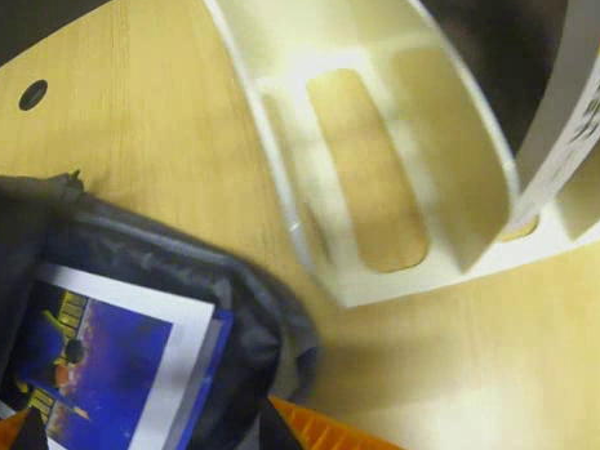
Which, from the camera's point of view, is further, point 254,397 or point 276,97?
point 276,97

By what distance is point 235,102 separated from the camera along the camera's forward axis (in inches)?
13.91

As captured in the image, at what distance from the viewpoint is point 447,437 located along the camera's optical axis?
0.709 ft

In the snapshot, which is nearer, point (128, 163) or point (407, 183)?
point (407, 183)

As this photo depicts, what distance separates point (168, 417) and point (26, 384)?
14.3 cm

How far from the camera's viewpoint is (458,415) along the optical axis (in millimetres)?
220

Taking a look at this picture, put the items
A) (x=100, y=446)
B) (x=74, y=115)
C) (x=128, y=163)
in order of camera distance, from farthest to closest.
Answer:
(x=74, y=115) > (x=128, y=163) > (x=100, y=446)

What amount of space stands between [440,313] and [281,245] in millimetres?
124

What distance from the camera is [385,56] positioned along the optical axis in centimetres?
30.4

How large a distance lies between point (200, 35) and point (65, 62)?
21.6 centimetres

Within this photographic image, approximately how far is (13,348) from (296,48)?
1.230 feet

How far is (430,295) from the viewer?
25.2cm

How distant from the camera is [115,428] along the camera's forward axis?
9.23 inches

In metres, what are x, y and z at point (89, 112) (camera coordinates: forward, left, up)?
(0.405, 0.225, 0.149)

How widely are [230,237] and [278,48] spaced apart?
6.79 inches

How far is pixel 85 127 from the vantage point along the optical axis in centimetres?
39.8

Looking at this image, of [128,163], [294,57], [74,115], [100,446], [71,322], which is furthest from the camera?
[74,115]

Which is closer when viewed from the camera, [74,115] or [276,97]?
[276,97]

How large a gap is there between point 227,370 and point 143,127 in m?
0.269

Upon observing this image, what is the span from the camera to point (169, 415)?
231mm

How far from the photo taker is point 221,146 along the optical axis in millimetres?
340

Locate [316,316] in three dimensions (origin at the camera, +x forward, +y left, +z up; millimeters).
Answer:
(266, -13, -66)

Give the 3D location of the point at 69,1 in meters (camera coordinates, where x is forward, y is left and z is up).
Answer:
(0.443, 0.285, 0.373)
